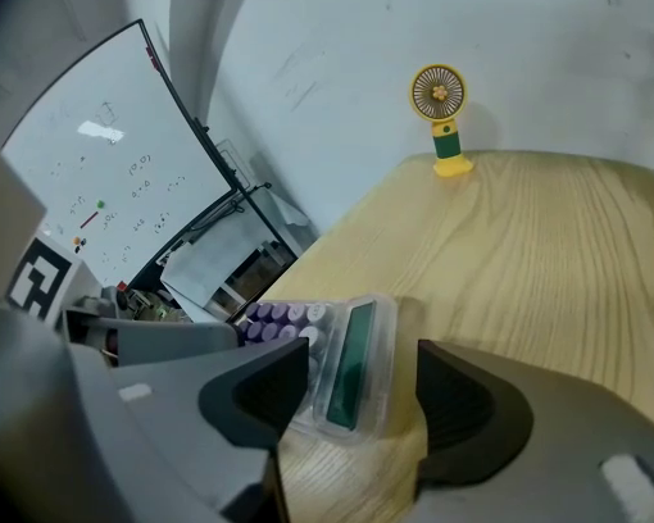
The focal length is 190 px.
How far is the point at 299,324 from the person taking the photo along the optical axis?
127 mm

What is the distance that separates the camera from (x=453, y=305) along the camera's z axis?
0.114 meters

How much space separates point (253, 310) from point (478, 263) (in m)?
0.182

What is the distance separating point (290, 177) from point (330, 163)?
31.0cm

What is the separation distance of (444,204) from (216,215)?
839 millimetres

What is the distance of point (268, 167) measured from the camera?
0.878 meters

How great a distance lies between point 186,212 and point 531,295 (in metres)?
0.900

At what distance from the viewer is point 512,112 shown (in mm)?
143

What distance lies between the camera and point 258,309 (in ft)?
0.499

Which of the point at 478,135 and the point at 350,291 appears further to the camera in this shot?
the point at 478,135

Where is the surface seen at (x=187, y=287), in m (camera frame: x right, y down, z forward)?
(-0.599, 0.119, 0.770)

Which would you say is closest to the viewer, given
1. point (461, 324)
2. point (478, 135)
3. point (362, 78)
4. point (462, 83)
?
point (461, 324)

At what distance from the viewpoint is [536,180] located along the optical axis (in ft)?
0.415

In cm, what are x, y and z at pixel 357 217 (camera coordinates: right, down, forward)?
(4.1, -6.1, 25.9)

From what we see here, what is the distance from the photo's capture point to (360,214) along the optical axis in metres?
0.258

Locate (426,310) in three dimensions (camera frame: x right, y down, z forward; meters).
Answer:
(0.069, 0.036, 0.123)

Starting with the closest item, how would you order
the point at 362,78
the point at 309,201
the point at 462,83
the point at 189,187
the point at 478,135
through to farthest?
the point at 462,83 < the point at 478,135 < the point at 362,78 < the point at 189,187 < the point at 309,201

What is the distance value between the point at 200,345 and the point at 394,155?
1.430 ft

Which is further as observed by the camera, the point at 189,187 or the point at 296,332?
the point at 189,187

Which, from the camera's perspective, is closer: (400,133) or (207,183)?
(400,133)

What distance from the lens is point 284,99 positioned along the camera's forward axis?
463 millimetres

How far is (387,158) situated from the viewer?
38.0cm

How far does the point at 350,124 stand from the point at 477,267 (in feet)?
1.384
